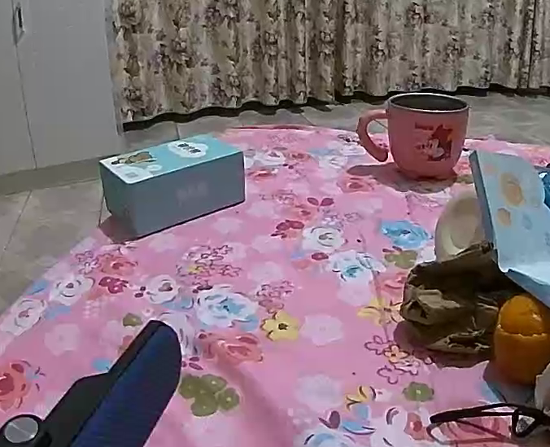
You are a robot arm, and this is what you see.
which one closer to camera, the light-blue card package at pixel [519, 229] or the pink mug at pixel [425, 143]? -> The nearer one is the light-blue card package.
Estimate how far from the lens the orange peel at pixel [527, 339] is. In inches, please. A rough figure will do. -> Roughly 8in.
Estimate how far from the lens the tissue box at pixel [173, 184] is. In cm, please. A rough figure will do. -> Around 39cm.
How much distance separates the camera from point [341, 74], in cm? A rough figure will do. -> 246cm or so.
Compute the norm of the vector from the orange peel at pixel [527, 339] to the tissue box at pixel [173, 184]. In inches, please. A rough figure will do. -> 11in
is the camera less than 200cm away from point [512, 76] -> no
